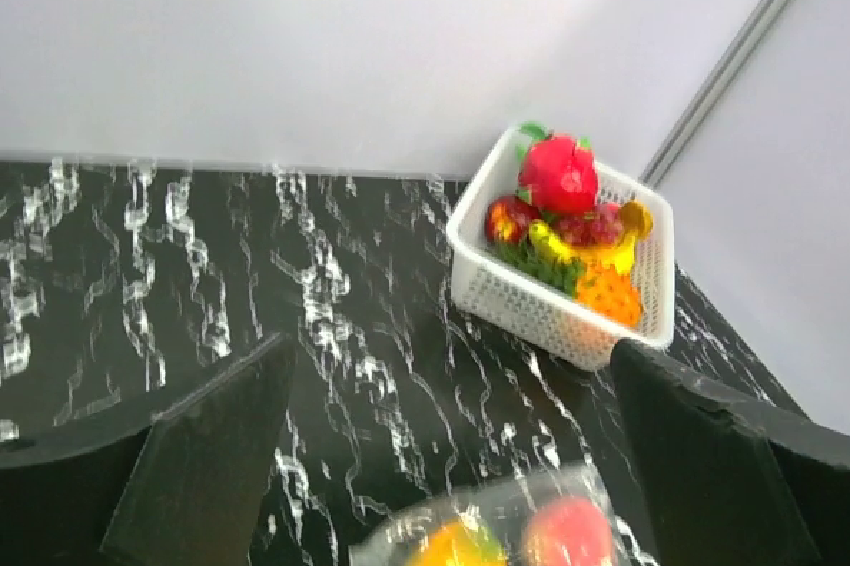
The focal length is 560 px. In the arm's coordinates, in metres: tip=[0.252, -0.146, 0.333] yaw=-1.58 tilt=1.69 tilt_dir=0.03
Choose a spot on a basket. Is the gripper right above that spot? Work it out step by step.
Basket: at (494, 290)
Spot straight below the gripper: below the picture
Error right in the picture ~ 0.139 m
Error up in the picture ~ 0.334 m
Picture right, in the arm's axes = (cos(yaw), sin(yaw)) = (cos(-1.58), sin(-1.58)) = (-0.009, -1.000)
Picture up, in the arm's axes = (-sin(yaw), cos(yaw)) = (1.000, -0.009)
Move = error right * picture right + error up * picture up = 0.139 * (-0.009, -1.000) + 0.334 * (1.000, -0.009) = (0.333, -0.142) m
Target = tip + move = (0.252, -0.146) + (0.333, -0.142) = (0.585, -0.288) m
Distance to move = sqrt(0.333**2 + (-0.142)**2) = 0.362 m
Lined up (within 0.02 m)? 0.362 >= 0.02, so no
